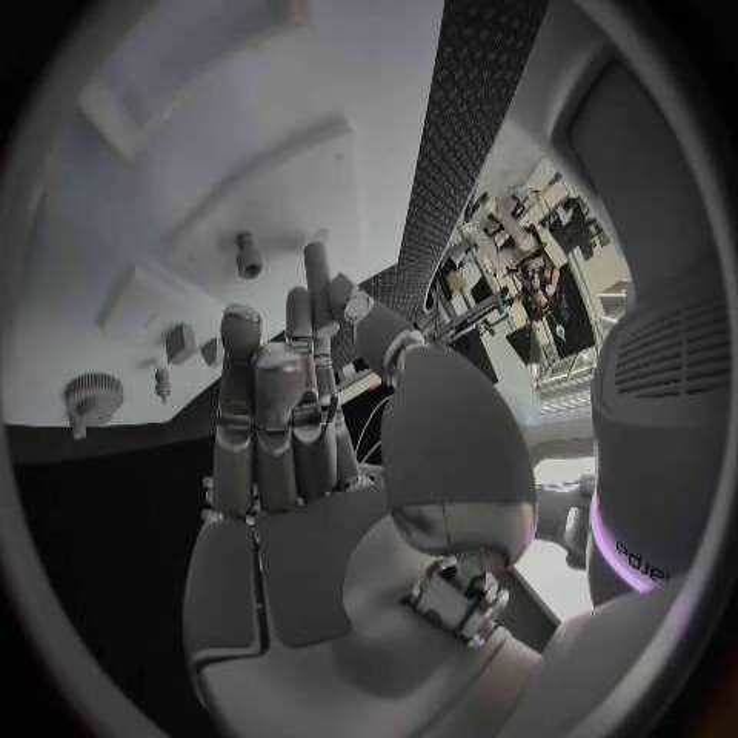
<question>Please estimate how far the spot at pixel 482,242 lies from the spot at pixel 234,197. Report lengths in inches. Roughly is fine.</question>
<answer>106 in</answer>
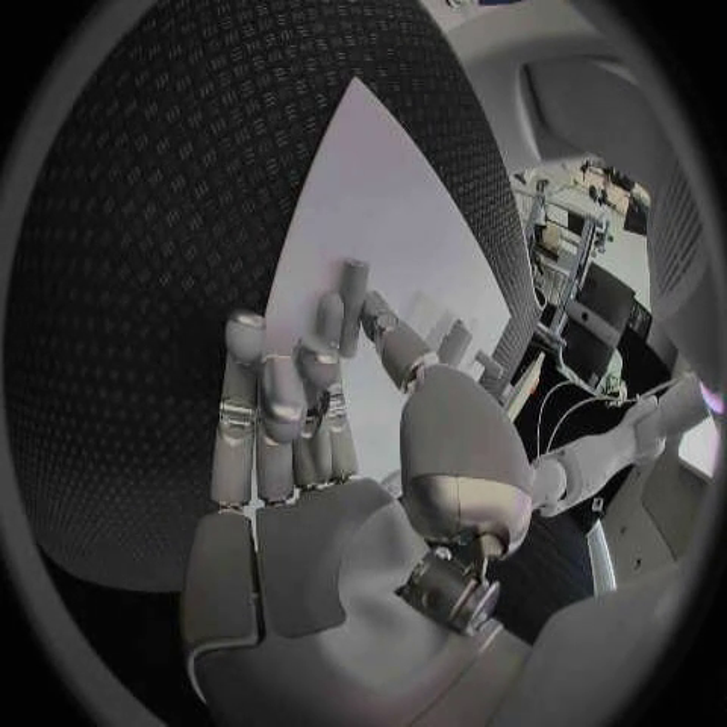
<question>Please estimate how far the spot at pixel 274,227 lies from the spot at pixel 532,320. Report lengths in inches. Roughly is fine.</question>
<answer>27 in</answer>
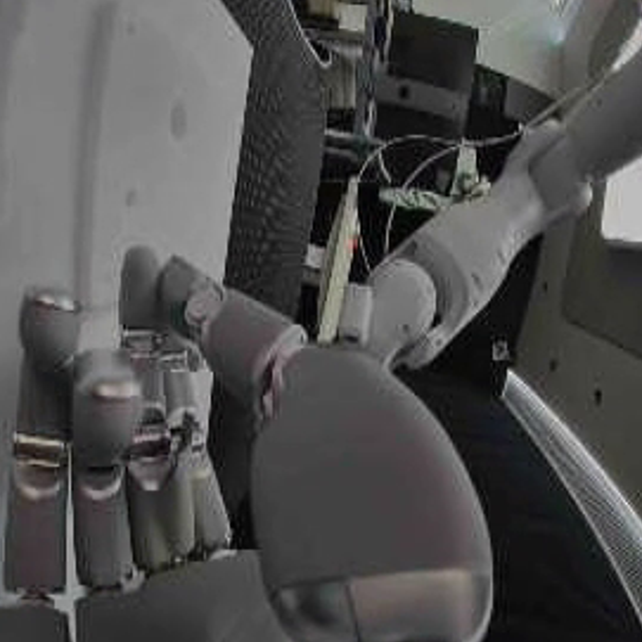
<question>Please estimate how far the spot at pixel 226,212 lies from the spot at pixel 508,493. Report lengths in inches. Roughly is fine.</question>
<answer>80 in</answer>
